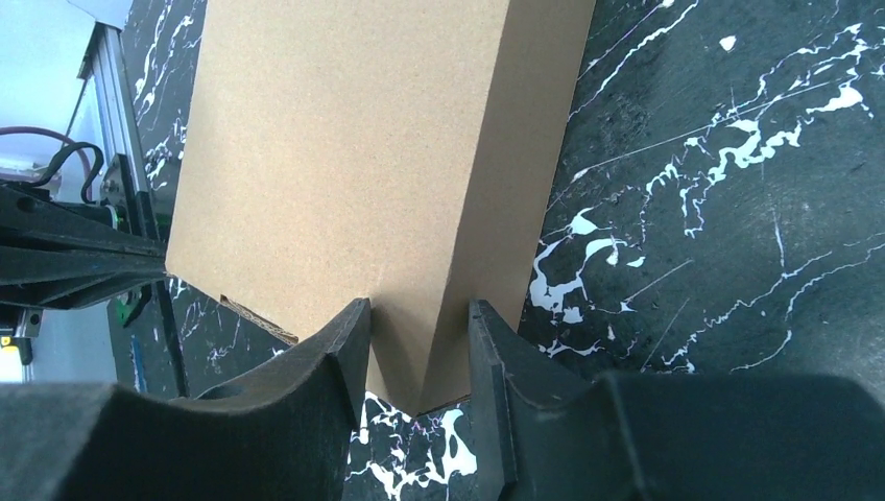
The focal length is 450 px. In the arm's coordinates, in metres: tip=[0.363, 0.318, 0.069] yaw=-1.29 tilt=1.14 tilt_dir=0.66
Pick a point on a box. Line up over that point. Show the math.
Box: at (379, 109)
Where the gripper would land: (419, 308)
Offset right in the picture: about -0.011 m
Offset up in the picture: about 0.070 m
Picture right, in the arm's axes = (cos(yaw), sin(yaw)) = (cos(-1.29), sin(-1.29)) = (0.277, -0.961)
Picture up, in the arm's axes = (-sin(yaw), cos(yaw)) = (0.961, 0.277)
Move = offset right * picture right + offset up * picture up = -0.011 * (0.277, -0.961) + 0.070 * (0.961, 0.277) = (0.064, 0.030) m
Goal = tip + move = (0.363, 0.318) + (0.064, 0.030) = (0.427, 0.348) m
Length of the move = sqrt(0.064^2 + 0.030^2) = 0.071 m
Lined up before the move (within 0.02 m)? 0.071 >= 0.02, so no
